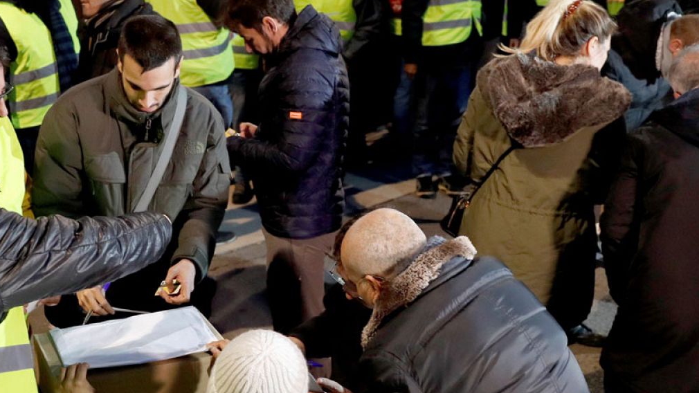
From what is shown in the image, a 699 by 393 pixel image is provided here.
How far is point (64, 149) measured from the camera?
3323mm

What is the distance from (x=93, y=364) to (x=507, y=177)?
1.81 meters

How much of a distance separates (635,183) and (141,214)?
175cm

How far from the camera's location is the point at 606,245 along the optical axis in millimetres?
3421

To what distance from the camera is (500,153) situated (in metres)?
3.67

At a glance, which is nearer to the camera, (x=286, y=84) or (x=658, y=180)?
(x=658, y=180)

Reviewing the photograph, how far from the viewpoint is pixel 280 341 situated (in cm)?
209

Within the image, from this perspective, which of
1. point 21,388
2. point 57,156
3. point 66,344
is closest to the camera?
point 21,388

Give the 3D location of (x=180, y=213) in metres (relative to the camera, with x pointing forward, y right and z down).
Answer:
(3.59, -0.67, 0.07)

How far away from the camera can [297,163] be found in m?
3.91

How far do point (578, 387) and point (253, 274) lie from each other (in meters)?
3.33

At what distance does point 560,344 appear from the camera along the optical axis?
8.22ft

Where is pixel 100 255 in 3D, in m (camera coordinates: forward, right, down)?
(2.37, -0.66, 0.16)

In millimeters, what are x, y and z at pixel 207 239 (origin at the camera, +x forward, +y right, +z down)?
(3499, -550, 165)

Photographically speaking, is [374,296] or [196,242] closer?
[374,296]

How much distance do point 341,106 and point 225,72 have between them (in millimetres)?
2436

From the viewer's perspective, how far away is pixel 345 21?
7.13 metres

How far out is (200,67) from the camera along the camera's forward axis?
239 inches

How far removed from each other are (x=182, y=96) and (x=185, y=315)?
2.89 ft

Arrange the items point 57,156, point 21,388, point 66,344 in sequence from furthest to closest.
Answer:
point 57,156 → point 66,344 → point 21,388

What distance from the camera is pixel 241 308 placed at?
5.22 metres

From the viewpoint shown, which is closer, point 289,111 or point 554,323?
point 554,323

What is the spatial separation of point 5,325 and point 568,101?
7.10ft
